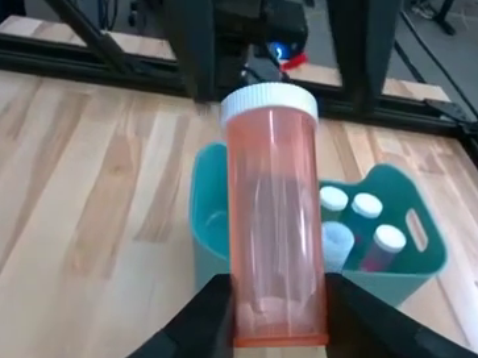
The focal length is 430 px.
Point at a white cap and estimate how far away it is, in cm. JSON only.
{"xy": [261, 95], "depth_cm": 10.8}
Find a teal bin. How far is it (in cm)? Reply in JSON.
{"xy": [419, 263], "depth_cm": 35.3}
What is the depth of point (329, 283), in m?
0.104
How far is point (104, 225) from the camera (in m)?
0.396
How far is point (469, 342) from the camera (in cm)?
36.3
